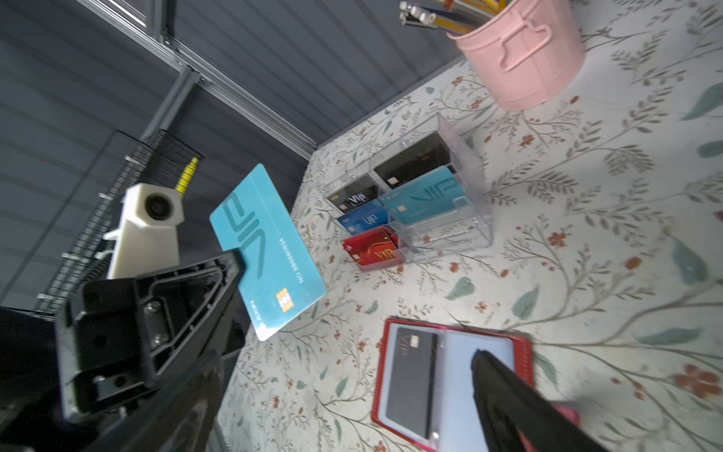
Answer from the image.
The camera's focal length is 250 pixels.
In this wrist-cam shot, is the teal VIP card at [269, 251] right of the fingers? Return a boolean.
false
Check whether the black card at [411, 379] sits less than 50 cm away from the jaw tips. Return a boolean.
true
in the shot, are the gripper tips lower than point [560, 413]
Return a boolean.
false
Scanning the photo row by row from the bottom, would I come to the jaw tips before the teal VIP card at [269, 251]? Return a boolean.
true
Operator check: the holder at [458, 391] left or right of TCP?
right
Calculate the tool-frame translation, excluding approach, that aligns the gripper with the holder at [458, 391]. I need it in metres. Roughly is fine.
right: 0.10 m, down: 0.14 m
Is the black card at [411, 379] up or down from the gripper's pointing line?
down
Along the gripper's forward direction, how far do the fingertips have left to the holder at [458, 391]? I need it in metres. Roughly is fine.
around 0.08 m
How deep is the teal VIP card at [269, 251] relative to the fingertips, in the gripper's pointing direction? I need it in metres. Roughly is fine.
around 0.06 m
